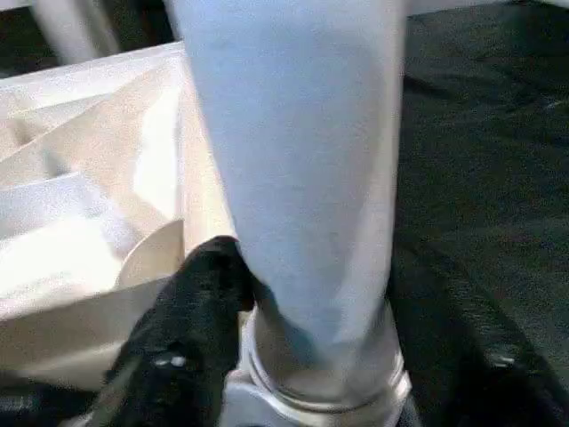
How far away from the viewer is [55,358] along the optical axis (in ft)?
0.618

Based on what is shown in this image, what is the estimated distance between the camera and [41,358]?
18.8 centimetres

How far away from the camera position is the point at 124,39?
0.538 m

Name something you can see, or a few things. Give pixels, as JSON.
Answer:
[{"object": "leg", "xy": [293, 161]}, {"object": "socket collar", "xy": [324, 396]}]
